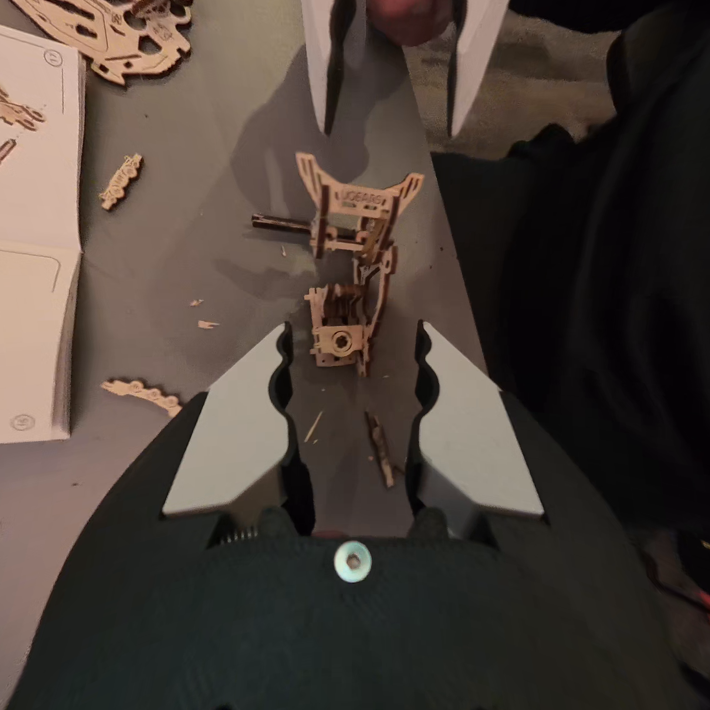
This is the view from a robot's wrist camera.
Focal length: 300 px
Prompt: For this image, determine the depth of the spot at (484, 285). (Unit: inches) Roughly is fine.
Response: 10 inches

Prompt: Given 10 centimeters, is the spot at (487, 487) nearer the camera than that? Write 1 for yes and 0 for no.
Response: 1

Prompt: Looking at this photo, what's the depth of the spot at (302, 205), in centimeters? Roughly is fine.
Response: 19 centimeters

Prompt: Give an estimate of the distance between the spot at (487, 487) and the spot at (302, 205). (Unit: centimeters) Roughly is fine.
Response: 18 centimeters

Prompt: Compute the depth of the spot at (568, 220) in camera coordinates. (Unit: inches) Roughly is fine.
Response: 9 inches

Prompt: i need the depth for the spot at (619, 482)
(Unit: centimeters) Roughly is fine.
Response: 23 centimeters

